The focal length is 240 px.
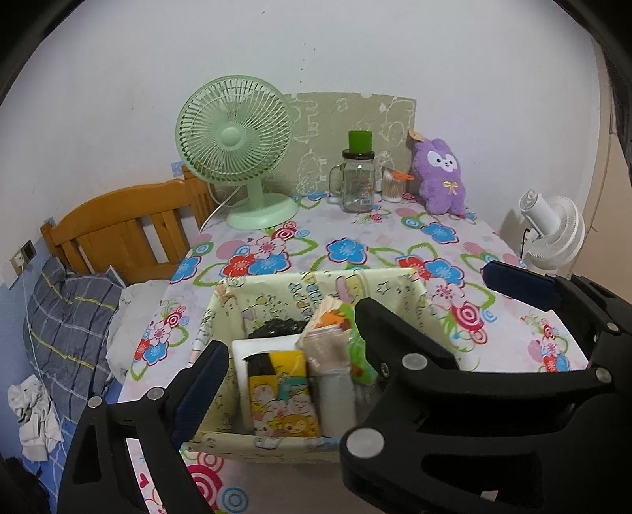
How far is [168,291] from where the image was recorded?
0.358 meters

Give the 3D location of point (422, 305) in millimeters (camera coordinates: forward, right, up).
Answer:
(196, 89, -24)

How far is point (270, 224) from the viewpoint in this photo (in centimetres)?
50.2

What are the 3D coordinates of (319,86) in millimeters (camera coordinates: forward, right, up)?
(459, 3, 461)

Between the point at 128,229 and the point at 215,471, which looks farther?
the point at 128,229

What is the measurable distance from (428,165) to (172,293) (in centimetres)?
61.8

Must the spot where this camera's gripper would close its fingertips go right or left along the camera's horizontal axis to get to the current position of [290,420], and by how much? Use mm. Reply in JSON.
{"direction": "left", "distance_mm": 20}

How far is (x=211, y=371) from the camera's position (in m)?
0.089

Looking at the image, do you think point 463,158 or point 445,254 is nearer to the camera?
point 445,254

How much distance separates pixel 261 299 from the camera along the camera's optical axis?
9.14 inches

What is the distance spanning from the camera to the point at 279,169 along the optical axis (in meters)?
0.596

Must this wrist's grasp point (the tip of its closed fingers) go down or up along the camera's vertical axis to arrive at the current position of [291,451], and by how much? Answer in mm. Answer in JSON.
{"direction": "down", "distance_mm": 60}

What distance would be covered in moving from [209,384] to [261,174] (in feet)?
1.364

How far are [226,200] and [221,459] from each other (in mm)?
620

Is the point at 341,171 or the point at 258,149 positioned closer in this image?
the point at 258,149

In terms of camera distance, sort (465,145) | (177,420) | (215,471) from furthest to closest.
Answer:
(465,145) → (215,471) → (177,420)

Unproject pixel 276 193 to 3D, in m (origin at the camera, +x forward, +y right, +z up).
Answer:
(0.600, -0.109, 0.217)

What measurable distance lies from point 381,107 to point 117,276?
1.023m

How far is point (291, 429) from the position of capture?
149mm

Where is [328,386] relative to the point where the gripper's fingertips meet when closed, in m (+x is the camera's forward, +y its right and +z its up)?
(0.035, 0.008, -0.045)

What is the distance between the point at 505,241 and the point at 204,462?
1112 mm

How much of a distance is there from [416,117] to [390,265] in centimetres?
45.0

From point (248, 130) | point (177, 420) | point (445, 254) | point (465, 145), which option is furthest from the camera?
point (465, 145)

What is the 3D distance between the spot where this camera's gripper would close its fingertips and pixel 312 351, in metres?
0.047

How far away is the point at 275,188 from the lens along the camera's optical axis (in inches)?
24.77

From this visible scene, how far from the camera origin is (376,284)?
227 millimetres

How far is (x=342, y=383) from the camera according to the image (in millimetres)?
165
